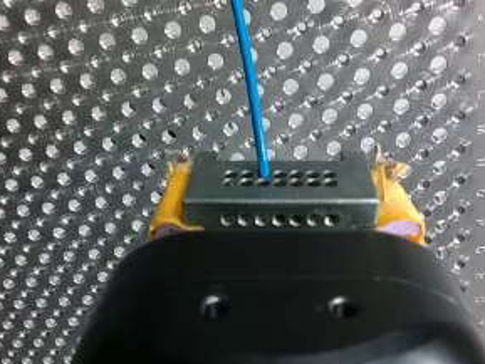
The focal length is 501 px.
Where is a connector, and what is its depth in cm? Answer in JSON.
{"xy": [279, 188], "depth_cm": 11.5}
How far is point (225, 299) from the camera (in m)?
0.08
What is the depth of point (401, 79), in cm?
27.6
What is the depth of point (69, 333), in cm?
41.0
